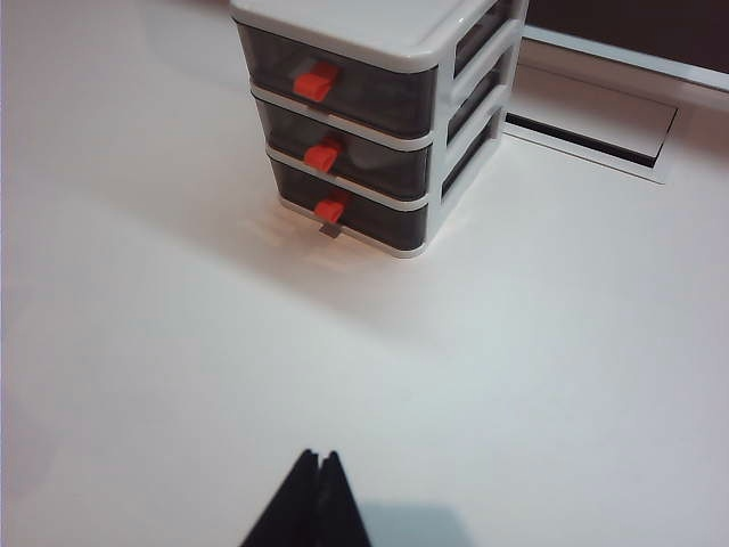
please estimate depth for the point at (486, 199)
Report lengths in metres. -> 0.410 metres
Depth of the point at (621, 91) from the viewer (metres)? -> 0.488 metres
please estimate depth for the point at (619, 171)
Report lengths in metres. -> 0.423 metres
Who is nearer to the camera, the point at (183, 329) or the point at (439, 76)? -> the point at (439, 76)
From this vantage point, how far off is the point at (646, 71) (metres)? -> 0.506 metres
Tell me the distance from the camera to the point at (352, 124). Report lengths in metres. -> 0.305 metres
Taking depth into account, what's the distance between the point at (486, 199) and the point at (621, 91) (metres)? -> 0.197 metres
